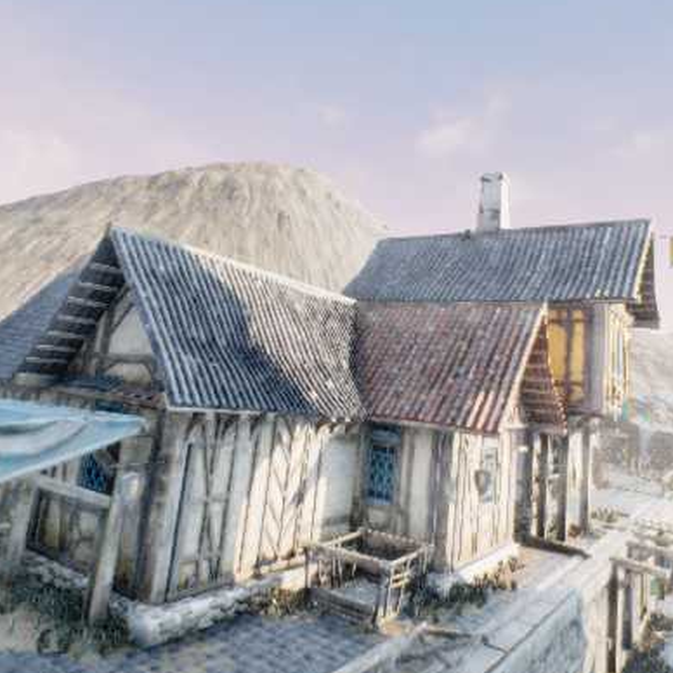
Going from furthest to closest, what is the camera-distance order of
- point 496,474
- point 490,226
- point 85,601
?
point 490,226, point 496,474, point 85,601

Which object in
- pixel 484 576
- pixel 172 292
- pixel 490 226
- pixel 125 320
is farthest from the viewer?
pixel 490 226

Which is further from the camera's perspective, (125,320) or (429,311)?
(429,311)

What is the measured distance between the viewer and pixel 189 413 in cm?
944

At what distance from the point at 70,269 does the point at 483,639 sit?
79579 mm

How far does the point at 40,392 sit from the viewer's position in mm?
12908

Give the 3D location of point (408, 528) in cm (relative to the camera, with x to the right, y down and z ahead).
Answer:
(157, 402, 1221)

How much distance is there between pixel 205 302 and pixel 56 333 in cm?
295

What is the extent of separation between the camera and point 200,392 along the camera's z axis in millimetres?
9076

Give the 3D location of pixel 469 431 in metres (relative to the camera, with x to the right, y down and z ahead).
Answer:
(2.70, 1.86, 11.27)

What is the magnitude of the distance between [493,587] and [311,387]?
19.0 ft

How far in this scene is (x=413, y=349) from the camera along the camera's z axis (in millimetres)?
13754

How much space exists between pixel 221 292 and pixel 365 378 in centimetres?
417

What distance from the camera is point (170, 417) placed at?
941cm

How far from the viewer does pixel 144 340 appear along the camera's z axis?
417 inches

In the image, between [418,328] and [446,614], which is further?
[418,328]

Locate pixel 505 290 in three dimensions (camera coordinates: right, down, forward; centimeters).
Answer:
(534, -149, 1704)

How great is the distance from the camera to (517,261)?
17.9m

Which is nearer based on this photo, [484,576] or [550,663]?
[550,663]

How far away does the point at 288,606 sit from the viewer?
1033 cm

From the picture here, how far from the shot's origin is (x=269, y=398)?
34.1ft

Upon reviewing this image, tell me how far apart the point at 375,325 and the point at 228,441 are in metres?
6.30

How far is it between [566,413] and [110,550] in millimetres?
12486
